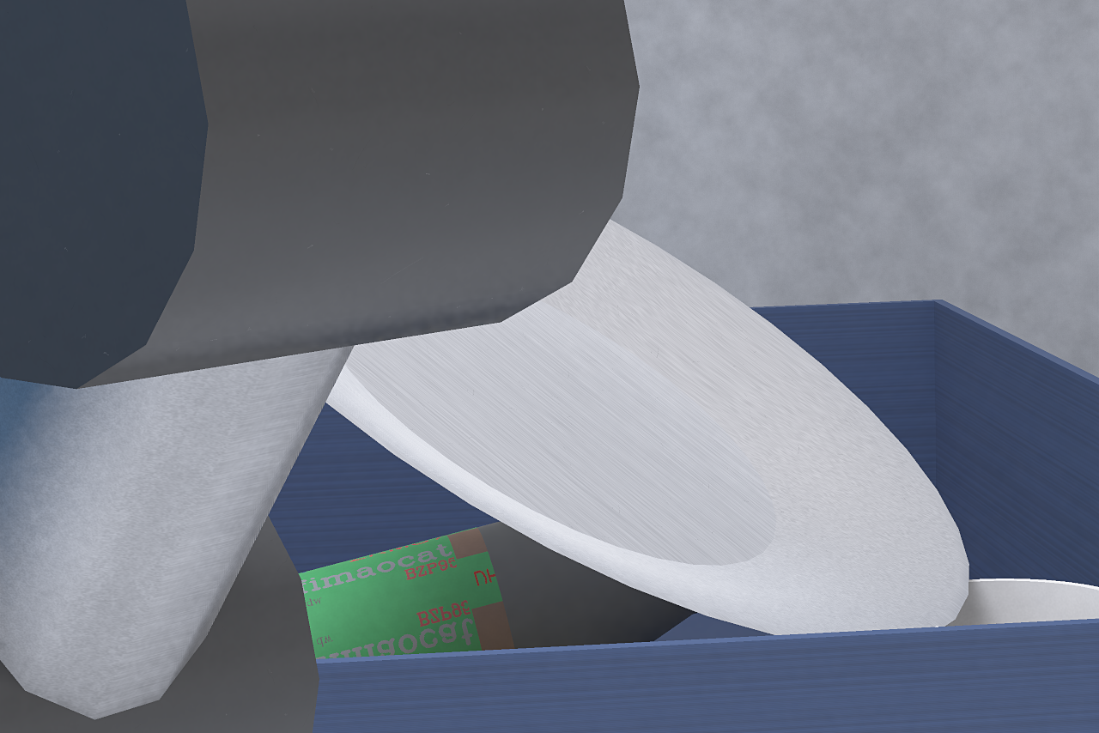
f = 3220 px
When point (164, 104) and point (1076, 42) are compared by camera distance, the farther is point (1076, 42).
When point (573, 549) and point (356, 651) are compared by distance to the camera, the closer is point (573, 549).
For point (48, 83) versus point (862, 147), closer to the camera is point (48, 83).
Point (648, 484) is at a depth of 930 millimetres.
